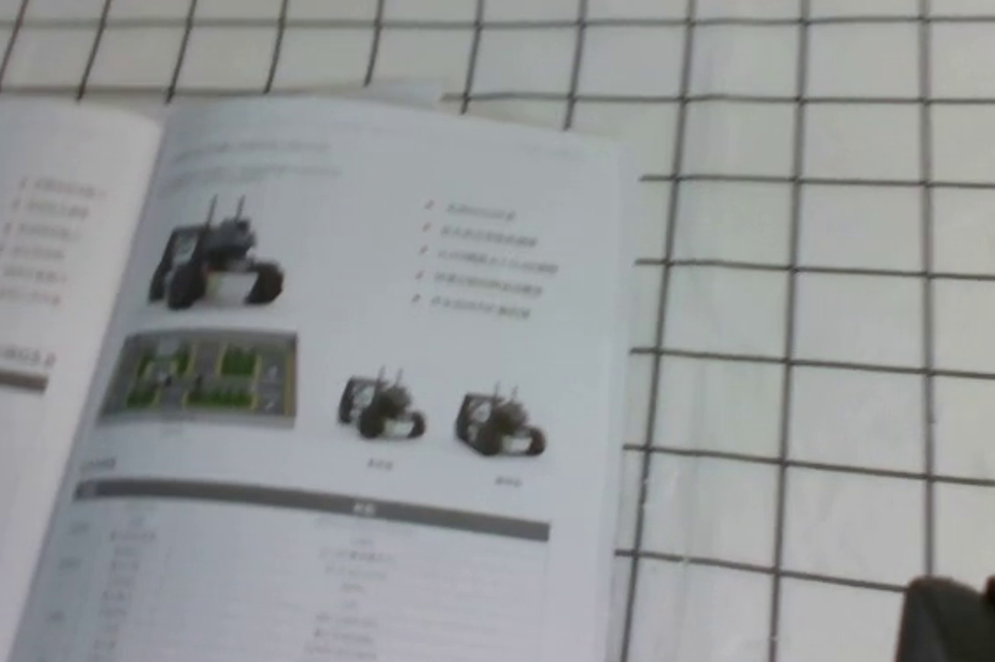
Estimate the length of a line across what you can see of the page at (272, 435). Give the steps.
True span: about 20.7 cm
Edge pixels: (83, 423), (618, 458)
Span in pixels = sqrt((618 - 83)^2 + (458 - 423)^2) = 536 px
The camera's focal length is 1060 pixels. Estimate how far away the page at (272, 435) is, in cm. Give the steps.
Distance = focal length * true span / span in pixels = 1060 * 20.7 / 536 = 40.9 cm
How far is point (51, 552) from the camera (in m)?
0.394
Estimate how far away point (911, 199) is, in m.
0.429
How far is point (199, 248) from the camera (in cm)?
43.2
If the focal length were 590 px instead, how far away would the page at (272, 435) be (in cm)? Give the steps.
Distance = focal length * true span / span in pixels = 590 * 20.7 / 536 = 22.8 cm
